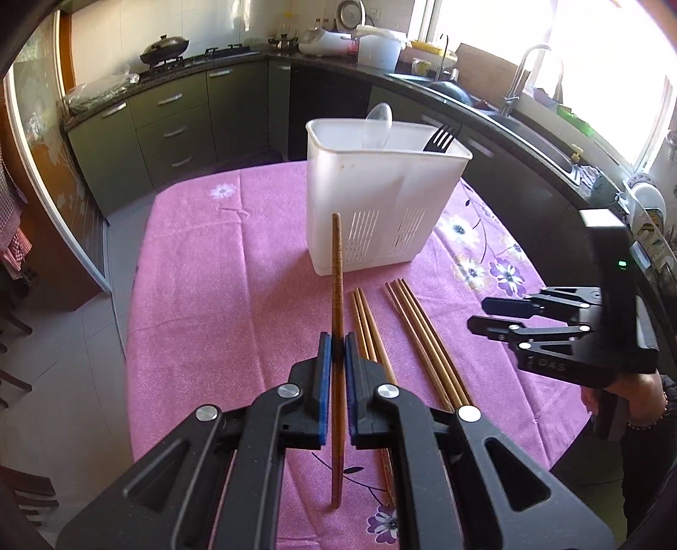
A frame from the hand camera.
Give a pixel on a pink flowered tablecloth, and its distance along the optical axis in centimetres.
Answer: column 237, row 296, 27 centimetres
How far is pixel column 144, row 237 from where the picture was taken (centimetres)? A rough figure will do.
Answer: approx. 30 centimetres
If I drew a straight line from the white utensil holder located at column 376, row 203 to pixel column 315, row 168, how long would it be (centimetres)? A rough figure will do.
Answer: approx. 6 centimetres
What's the camera depth reading for pixel column 482, row 371 (centimetres)? A rough figure will do.
Answer: approx. 24 centimetres
